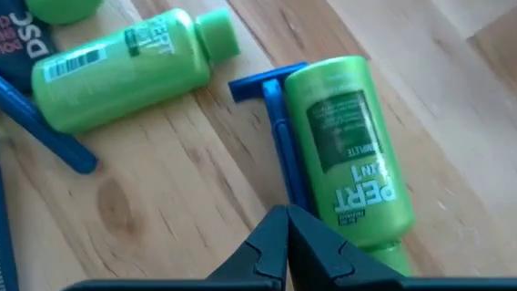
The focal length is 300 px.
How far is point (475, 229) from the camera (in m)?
0.134
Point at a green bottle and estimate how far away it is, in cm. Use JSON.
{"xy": [143, 65], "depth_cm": 13.4}
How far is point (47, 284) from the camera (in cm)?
14.7
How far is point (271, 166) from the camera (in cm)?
14.6
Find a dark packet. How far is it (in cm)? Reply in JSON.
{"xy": [10, 41], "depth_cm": 15.3}
